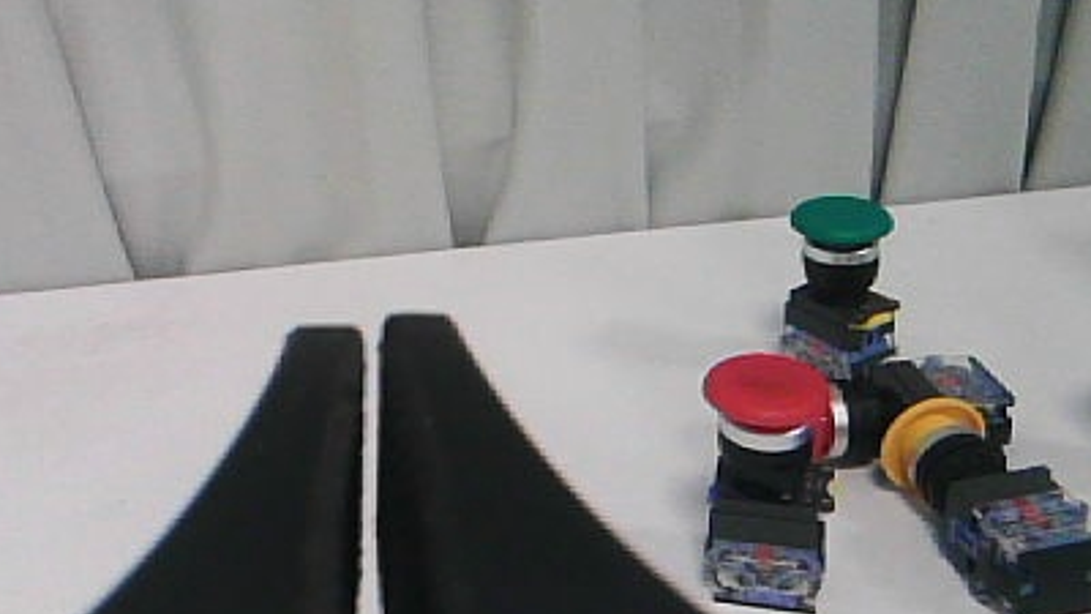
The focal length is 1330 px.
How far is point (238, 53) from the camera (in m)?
0.66
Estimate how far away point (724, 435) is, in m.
0.44
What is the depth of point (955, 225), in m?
0.67
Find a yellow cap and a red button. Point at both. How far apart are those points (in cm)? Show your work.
Yellow cap: at (928, 418), depth ≈ 46.2 cm
Red button: at (765, 391), depth ≈ 43.8 cm
Gap across the image ≈ 6.4 cm
Depth gap = 46.2 − 43.8 = 2.4 cm
Distance = √(gap across the image² + depth gap²) = √(6.4² + 2.4²) = 6.8 cm
